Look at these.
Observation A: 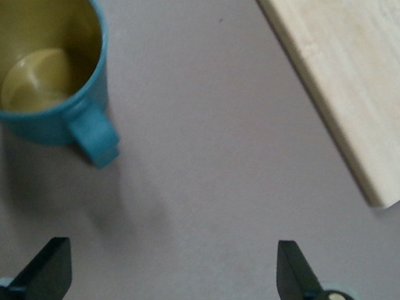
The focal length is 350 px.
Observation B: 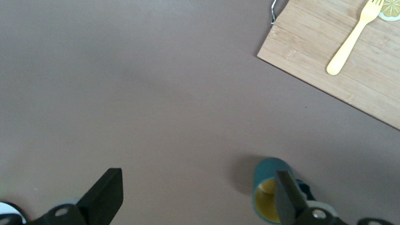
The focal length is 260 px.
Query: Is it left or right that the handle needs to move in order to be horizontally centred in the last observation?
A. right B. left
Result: B
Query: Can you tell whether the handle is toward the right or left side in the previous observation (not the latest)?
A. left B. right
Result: A
